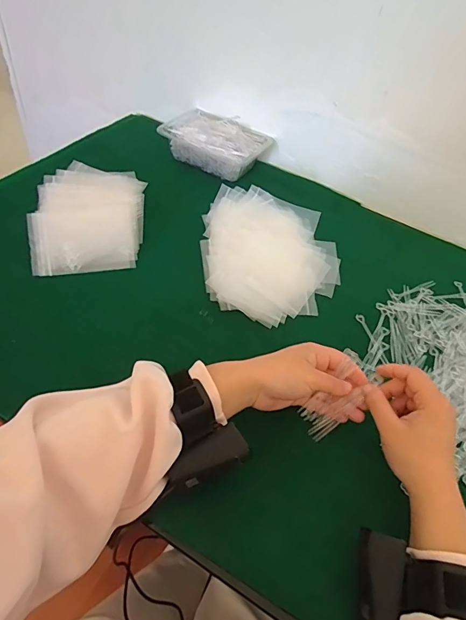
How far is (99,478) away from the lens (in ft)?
1.080

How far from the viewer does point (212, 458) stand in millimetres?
347

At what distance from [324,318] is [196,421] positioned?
0.821 ft

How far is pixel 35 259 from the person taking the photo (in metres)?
0.518

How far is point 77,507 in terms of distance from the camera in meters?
0.325

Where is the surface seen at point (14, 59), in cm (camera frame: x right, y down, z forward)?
(-47.4, -54.4, 89.0)

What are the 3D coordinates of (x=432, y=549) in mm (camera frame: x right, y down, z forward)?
(155, 186, 317)

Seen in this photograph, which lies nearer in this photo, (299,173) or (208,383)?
(208,383)

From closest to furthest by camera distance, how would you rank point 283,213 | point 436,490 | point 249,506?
point 436,490
point 249,506
point 283,213

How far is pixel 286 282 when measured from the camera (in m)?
0.556

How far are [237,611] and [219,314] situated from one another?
15.27 inches

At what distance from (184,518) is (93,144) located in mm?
629

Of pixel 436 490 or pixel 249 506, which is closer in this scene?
pixel 436 490

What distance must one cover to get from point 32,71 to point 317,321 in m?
0.840

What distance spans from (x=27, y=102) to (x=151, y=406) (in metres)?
0.898

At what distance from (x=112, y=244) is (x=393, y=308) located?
39.2 centimetres

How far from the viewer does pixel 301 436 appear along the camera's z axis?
1.397 ft

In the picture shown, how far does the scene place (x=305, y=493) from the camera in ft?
1.320

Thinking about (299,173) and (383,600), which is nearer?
(383,600)

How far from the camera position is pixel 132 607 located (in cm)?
51.8

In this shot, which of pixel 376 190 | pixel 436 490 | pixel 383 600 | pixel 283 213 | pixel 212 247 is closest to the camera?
pixel 383 600

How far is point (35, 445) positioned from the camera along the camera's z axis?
323 millimetres

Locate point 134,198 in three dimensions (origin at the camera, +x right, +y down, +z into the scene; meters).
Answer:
(-0.144, -0.163, 0.598)
